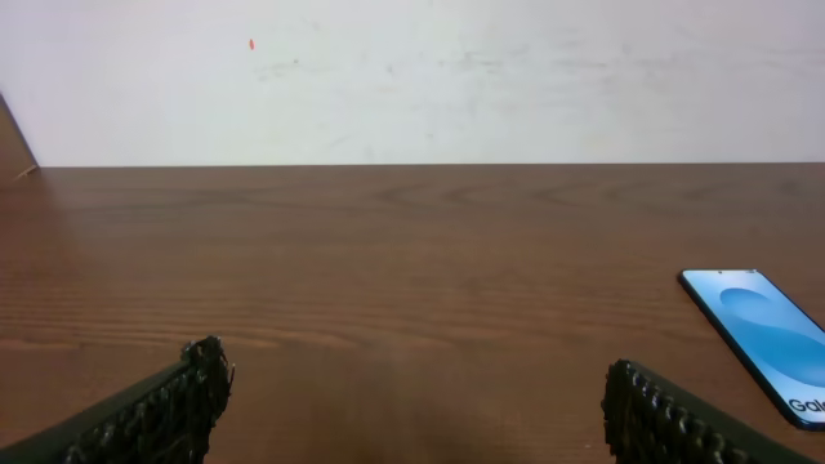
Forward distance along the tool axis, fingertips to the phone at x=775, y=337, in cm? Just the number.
18

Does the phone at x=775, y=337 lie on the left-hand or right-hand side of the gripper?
right

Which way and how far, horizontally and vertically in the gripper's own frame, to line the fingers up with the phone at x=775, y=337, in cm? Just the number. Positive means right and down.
[27, 14]

